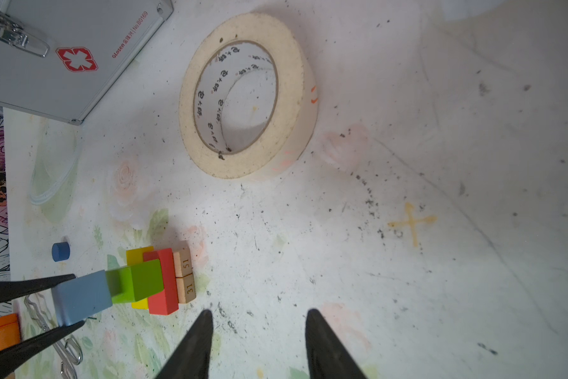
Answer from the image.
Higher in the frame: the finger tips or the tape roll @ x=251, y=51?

the tape roll @ x=251, y=51

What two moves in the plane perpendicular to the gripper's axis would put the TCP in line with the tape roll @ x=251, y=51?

left: 0.4 cm; up: 11.0 cm

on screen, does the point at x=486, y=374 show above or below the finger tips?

below

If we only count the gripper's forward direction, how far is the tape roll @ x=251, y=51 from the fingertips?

13.8 cm

